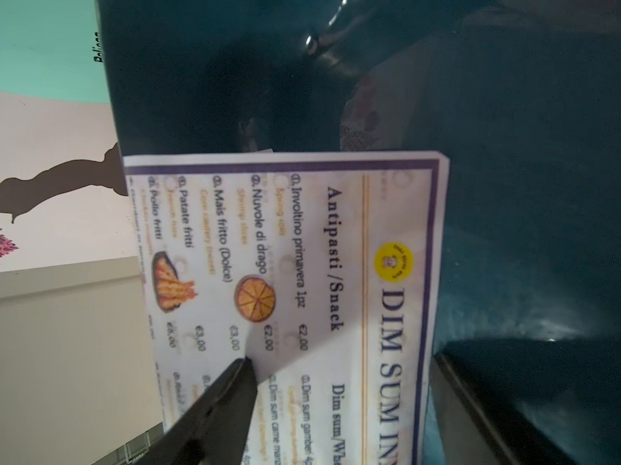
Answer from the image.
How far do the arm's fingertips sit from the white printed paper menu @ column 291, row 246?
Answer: around 0.049 m
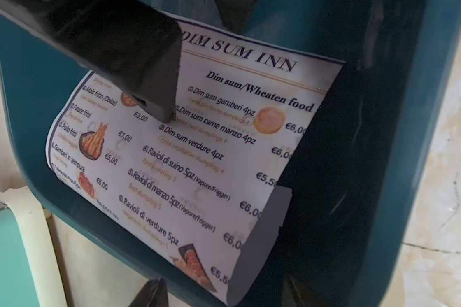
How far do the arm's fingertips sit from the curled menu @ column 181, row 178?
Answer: around 0.047 m
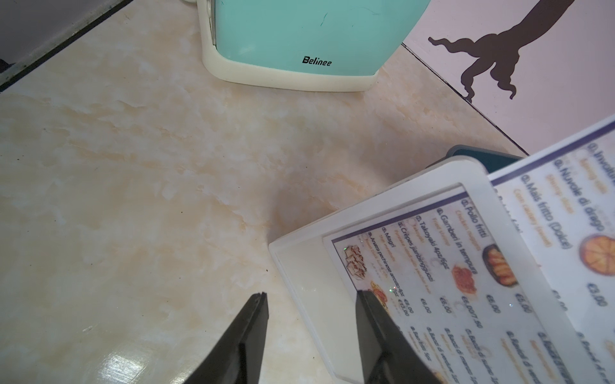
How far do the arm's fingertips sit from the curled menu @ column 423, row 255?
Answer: around 0.078 m
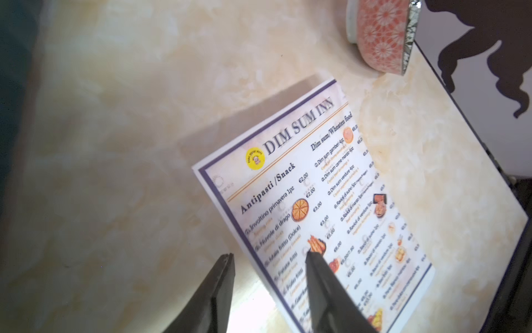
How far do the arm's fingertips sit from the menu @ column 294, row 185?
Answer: around 0.067 m
